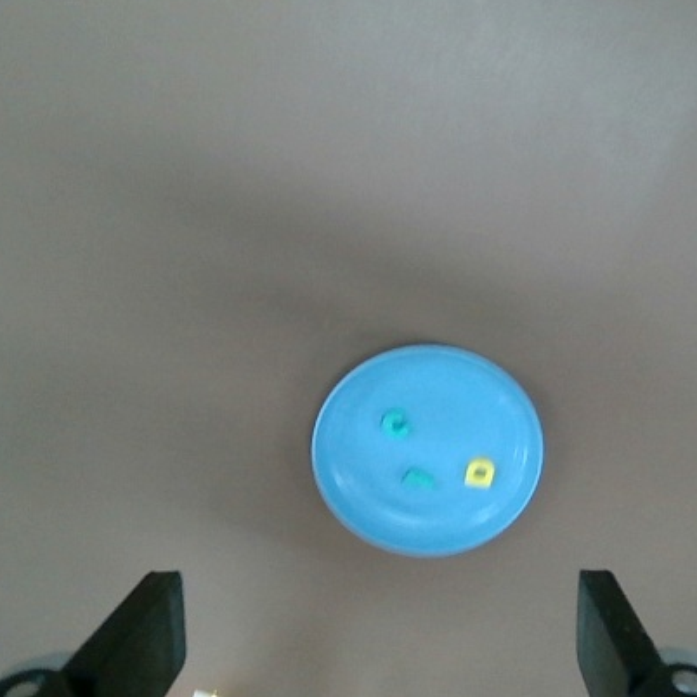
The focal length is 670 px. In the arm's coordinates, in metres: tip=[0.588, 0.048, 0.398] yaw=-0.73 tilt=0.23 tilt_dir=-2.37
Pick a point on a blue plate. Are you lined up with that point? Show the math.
Blue plate: at (429, 436)
Going straight down, the gripper lands at: (418, 253)
Offset right in the image: about 0.006 m
Offset up in the image: about -0.161 m
Image right, in the arm's axes = (cos(yaw), sin(yaw)) = (cos(-0.73), sin(-0.73)) = (0.745, -0.667)
Image up, in the arm's axes = (-sin(yaw), cos(yaw)) = (0.667, 0.745)
Move = offset right * image right + offset up * image up = 0.006 * (0.745, -0.667) + (-0.161) * (0.667, 0.745) = (-0.103, -0.124) m
New position = tip + move = (0.588, 0.048) + (-0.103, -0.124) = (0.485, -0.076) m
Distance to move = sqrt((-0.103)^2 + (-0.124)^2) = 0.161 m
Lined up (within 0.02 m)? 0.161 >= 0.02, so no
